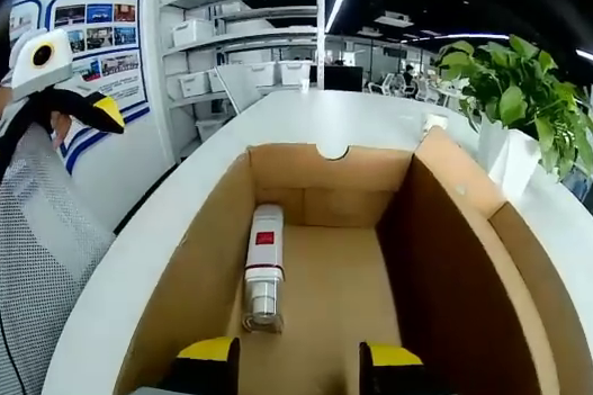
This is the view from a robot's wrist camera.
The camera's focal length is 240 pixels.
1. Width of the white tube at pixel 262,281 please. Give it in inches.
about 1.1 in
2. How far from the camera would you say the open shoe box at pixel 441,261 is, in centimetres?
about 13.7 cm
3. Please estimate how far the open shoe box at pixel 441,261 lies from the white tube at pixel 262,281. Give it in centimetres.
about 12.3 cm
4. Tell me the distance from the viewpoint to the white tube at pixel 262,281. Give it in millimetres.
about 161 mm
